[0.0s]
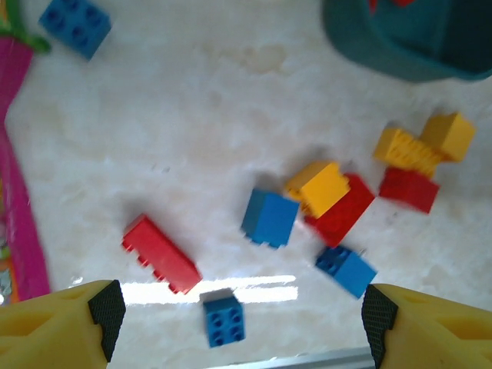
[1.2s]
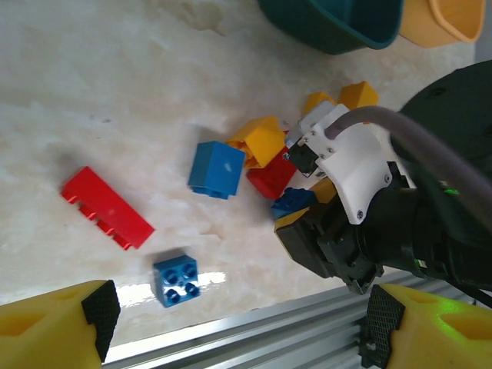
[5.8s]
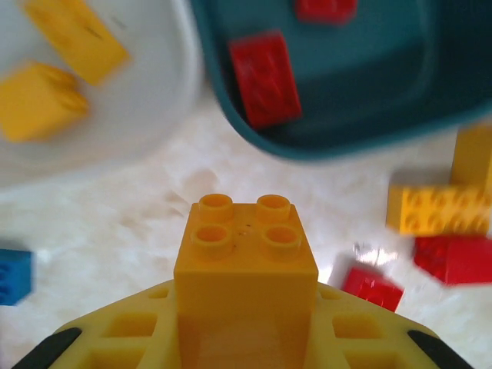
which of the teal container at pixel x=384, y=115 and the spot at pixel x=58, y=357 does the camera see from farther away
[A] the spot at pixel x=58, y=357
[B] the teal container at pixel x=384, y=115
[B]
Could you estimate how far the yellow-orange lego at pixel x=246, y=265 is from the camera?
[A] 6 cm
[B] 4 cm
[A]
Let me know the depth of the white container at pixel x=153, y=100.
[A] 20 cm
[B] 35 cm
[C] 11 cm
[A]
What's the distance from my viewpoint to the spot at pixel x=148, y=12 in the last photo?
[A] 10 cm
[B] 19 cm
[B]
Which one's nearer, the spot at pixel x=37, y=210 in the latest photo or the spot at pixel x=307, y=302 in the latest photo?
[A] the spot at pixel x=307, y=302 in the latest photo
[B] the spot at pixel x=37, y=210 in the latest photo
[A]
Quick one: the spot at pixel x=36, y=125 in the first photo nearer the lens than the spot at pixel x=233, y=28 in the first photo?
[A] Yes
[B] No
[A]
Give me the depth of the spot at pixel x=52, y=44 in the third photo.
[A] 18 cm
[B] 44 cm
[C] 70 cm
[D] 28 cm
[A]
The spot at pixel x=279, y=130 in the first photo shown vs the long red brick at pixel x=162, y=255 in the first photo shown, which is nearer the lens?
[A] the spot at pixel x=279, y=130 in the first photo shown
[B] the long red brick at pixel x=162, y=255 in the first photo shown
[B]
